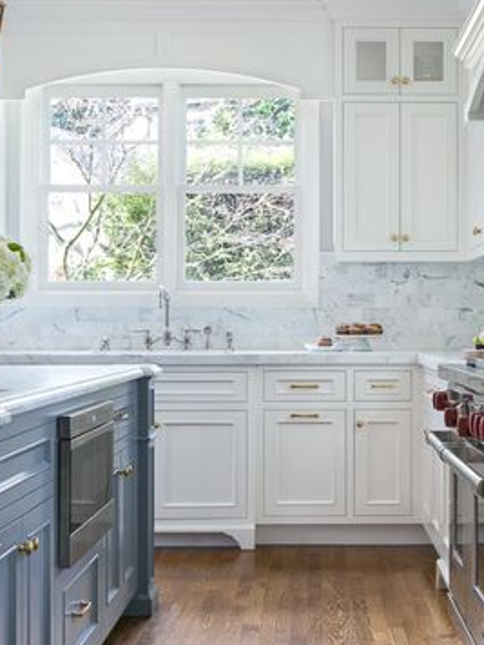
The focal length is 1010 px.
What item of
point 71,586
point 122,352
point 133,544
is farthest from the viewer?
point 122,352

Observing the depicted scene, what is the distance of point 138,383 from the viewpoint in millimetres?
3681

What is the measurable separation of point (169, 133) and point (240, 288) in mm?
936

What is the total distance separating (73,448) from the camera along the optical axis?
8.46 ft

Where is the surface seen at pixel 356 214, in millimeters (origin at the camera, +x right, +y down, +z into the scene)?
(585, -552, 5156)

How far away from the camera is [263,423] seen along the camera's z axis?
4827 mm

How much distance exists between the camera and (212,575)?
435 centimetres

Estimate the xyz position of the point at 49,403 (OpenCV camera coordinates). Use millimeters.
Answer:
(-440, 186, 2393)

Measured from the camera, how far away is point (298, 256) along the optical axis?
558cm

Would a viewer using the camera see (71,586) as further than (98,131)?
No

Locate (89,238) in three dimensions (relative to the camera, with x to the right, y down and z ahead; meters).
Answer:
(-0.83, -0.47, 5.69)

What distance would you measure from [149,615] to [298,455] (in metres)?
1.34

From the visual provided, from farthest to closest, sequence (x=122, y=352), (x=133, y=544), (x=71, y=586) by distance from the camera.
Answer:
(x=122, y=352)
(x=133, y=544)
(x=71, y=586)

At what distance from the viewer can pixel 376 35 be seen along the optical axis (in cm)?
519

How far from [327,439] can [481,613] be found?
218 cm

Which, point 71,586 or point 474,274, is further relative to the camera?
point 474,274

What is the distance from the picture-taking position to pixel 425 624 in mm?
3521

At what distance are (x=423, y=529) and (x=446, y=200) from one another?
166 centimetres

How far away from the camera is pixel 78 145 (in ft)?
18.7

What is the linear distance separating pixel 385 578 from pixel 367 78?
2514mm

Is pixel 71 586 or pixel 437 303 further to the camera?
pixel 437 303

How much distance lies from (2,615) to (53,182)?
3910 mm

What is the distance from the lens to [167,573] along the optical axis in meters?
4.42
